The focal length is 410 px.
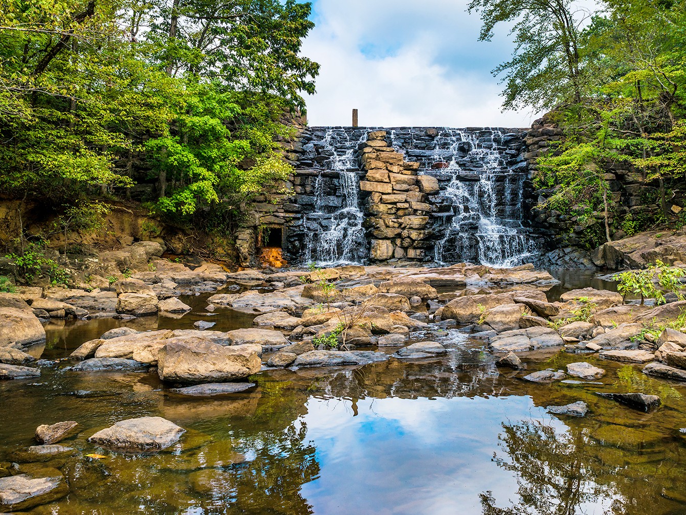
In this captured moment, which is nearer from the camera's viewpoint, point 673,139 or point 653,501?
point 653,501

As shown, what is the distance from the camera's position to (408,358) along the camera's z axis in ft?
18.7

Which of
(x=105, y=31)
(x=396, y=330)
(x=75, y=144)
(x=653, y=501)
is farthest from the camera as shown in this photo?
(x=75, y=144)

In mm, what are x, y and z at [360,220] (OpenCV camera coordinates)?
(947, -1881, 21214)

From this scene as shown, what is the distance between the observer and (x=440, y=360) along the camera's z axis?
18.2 ft

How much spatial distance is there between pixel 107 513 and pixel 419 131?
97.6 ft

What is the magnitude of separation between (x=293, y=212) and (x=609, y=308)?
54.9 ft

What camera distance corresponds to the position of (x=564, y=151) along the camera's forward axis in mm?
20284

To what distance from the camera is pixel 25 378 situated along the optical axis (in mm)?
5053

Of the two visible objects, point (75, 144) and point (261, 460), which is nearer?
point (261, 460)

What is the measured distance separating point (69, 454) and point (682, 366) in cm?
589

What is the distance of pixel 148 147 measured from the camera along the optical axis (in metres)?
15.9

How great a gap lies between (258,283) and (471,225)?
1146 centimetres

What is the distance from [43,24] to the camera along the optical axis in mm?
7332

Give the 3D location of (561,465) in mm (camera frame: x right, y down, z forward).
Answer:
(1527, 1447, 2812)

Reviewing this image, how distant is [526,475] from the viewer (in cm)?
277

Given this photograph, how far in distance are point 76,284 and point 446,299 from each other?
1002 centimetres

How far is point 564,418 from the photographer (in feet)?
11.7

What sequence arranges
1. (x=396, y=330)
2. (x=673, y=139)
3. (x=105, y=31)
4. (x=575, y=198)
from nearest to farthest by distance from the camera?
(x=396, y=330) < (x=105, y=31) < (x=673, y=139) < (x=575, y=198)

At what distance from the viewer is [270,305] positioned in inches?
396

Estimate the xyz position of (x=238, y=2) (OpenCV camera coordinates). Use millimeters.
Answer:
(-4522, -11074, 18113)

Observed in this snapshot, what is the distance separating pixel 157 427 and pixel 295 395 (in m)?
1.44
